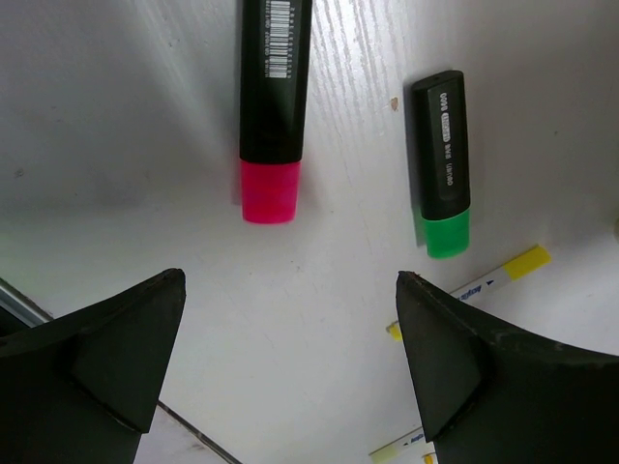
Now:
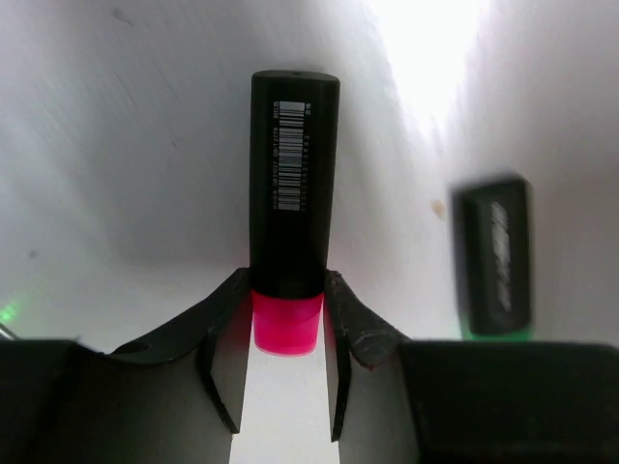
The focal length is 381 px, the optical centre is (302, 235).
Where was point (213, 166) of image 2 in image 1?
[207, 64]
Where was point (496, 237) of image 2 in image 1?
[444, 124]
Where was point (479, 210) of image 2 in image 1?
[429, 96]
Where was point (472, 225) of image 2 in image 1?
[424, 112]
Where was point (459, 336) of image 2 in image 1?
[413, 224]
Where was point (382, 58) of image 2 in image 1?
out of view
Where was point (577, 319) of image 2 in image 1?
[499, 201]
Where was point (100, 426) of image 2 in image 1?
on the gripper
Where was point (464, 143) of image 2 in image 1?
[415, 40]
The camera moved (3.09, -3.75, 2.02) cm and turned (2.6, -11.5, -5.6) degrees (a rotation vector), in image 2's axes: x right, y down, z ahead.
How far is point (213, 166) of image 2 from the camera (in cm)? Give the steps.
In image 1: (207, 64)
Lens distortion: small
Corrected for the turn = (207, 64) rotated by (-2.6, 11.5, 5.6) degrees = (302, 84)
Disparity in x = 302 - 213 = 89 px
Pixels from centre = 302 - 302 = 0 px
Depth = (focal length * move right - pixels from centre * move ahead) / disparity = (381 * 3.09 - 0 * 2.02) / 89 = (1177.29 - 0) / 89 = 1177.29 / 89 = 13.2 cm
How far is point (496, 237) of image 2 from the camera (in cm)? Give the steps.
In image 1: (444, 124)
Lens distortion: small
Corrected for the turn = (444, 124) rotated by (-2.6, 11.5, 5.6) degrees = (548, 151)
Disparity in y = 151 - 237 = -86 px
Pixels from centre = 151 - 235 = -84 px
Depth = (focal length * move down - pixels from centre * move ahead) / disparity = (381 * (-3.75) - (-84) * 2.02) / (-86) = (-1428.75 - (-169.68)) / (-86) = -1259.07 / (-86) = 14.6 cm
